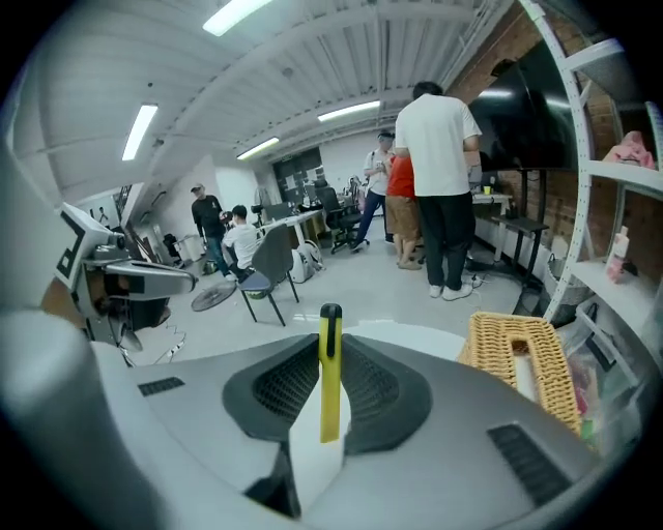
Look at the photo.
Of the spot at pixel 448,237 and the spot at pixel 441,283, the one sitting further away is the spot at pixel 441,283.
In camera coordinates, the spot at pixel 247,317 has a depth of 5.1 ft.
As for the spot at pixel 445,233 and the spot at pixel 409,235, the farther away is the spot at pixel 409,235.
